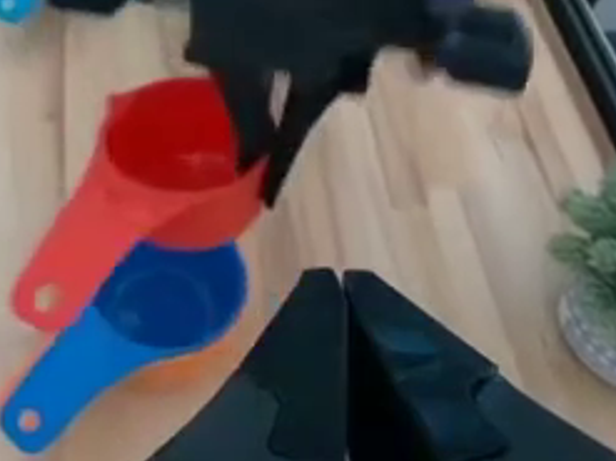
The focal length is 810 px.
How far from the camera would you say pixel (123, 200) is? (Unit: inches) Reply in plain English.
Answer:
The depth of pixel (123, 200) is 11.5 in.
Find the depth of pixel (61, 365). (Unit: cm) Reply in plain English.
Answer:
Pixel (61, 365) lies at roughly 37.0 cm from the camera.
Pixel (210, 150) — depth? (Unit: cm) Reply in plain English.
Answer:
In this image, the depth of pixel (210, 150) is roughly 32.8 cm.
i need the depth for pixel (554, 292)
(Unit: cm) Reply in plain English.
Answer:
The camera sees pixel (554, 292) at a depth of 51.9 cm.
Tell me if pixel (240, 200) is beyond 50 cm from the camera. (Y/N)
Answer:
N
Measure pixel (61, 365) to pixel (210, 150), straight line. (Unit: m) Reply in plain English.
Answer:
Straight-line distance, pixel (61, 365) to pixel (210, 150): 0.126 m.
